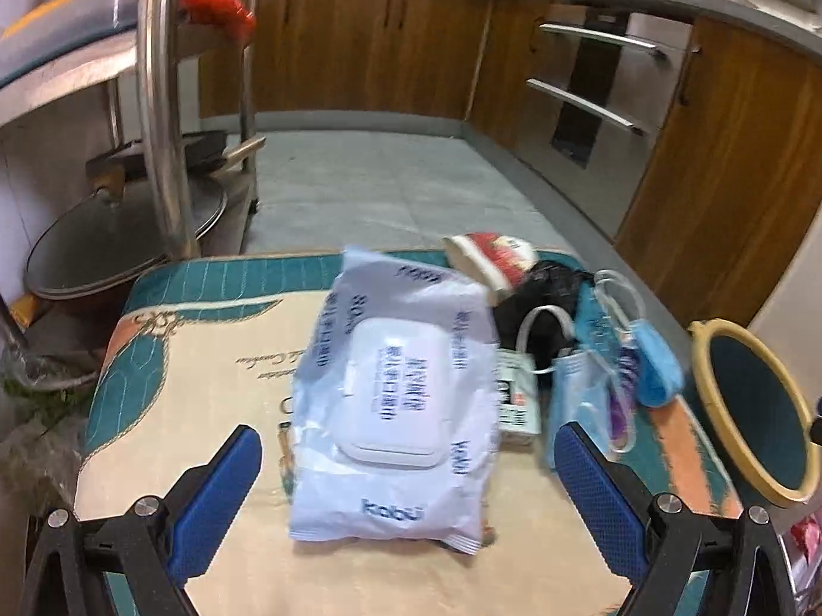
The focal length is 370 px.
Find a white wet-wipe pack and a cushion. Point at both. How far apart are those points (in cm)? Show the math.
White wet-wipe pack: pixel (394, 397), depth ≈ 20.6 cm
Cushion: pixel (409, 599), depth ≈ 15.2 cm
Gap across the image ≈ 10.2 cm
Depth gap = 20.6 - 15.2 = 5.4 cm
Straight-line distance = √(gap across the image² + depth gap²) = √(10.2² + 5.4²) = 11.5 cm
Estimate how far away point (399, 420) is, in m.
0.198
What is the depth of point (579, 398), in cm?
20.0
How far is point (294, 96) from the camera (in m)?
1.260
